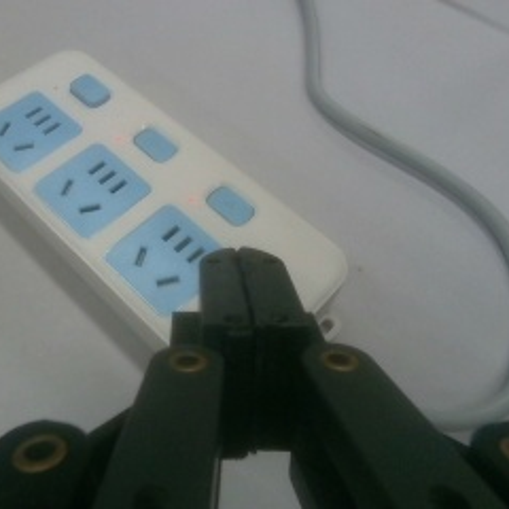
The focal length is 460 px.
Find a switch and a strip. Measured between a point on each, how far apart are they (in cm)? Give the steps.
Switch: at (230, 206), depth ≈ 17.5 cm
Strip: at (68, 179), depth ≈ 17.8 cm
Difference across the image ≈ 6.3 cm
Depth difference = 17.8 - 17.5 = 0.3 cm
Total distance = √(difference across the image² + depth difference²) = √(6.3² + 0.3²) = 6.3 cm
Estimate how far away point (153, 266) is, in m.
0.162
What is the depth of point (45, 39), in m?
0.259
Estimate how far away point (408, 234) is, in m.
0.208
